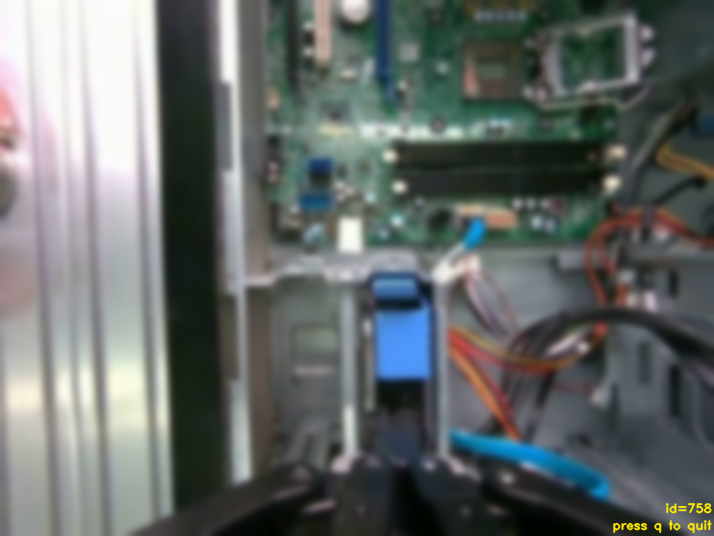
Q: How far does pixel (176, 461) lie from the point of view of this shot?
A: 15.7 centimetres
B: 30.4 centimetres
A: A: 15.7 centimetres
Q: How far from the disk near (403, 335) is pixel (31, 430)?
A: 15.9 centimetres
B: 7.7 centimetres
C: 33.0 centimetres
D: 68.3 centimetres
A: C: 33.0 centimetres
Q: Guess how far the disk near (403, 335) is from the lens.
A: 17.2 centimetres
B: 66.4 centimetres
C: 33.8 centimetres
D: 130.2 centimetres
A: A: 17.2 centimetres
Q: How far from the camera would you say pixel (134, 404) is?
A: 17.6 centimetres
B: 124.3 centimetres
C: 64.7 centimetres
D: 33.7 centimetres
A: D: 33.7 centimetres
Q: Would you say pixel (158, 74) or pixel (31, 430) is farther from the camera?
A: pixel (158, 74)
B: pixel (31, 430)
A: B: pixel (31, 430)
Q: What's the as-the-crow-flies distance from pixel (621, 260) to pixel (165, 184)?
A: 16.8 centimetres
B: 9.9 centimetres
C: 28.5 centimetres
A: C: 28.5 centimetres
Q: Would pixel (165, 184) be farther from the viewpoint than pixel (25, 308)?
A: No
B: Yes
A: A: No
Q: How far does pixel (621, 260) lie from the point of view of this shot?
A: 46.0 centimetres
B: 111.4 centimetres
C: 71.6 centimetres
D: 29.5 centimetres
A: D: 29.5 centimetres
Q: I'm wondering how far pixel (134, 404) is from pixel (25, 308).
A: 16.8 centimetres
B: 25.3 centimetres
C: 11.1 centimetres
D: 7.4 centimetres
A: C: 11.1 centimetres
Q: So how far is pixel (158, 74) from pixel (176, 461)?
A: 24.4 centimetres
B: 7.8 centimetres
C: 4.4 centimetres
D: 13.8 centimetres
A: D: 13.8 centimetres
